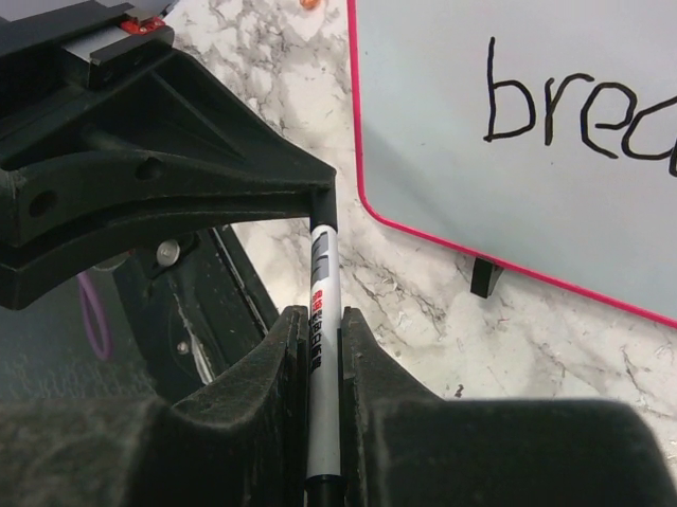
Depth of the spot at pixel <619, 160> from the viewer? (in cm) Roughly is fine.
approximately 23 centimeters
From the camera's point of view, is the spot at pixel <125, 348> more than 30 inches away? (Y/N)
N
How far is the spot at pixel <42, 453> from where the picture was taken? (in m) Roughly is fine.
approximately 0.03 meters
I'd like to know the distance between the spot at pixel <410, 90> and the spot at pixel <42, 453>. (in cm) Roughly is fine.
approximately 28 centimeters
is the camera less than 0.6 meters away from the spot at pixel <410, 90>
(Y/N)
Y
